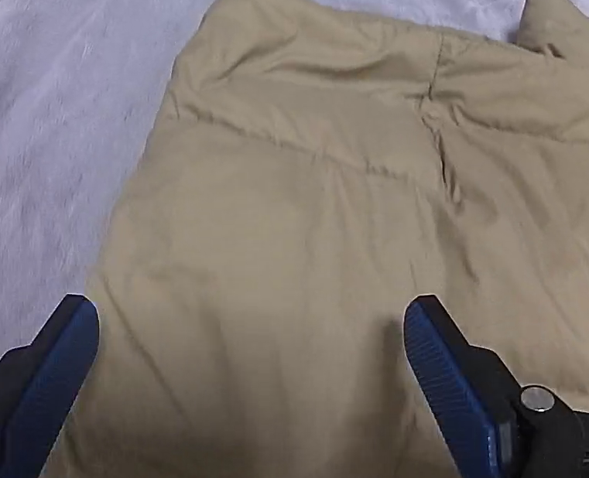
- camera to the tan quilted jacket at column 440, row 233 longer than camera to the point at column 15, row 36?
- No
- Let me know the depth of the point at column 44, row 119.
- 19.4 centimeters
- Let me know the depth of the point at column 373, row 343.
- 14.3 centimeters
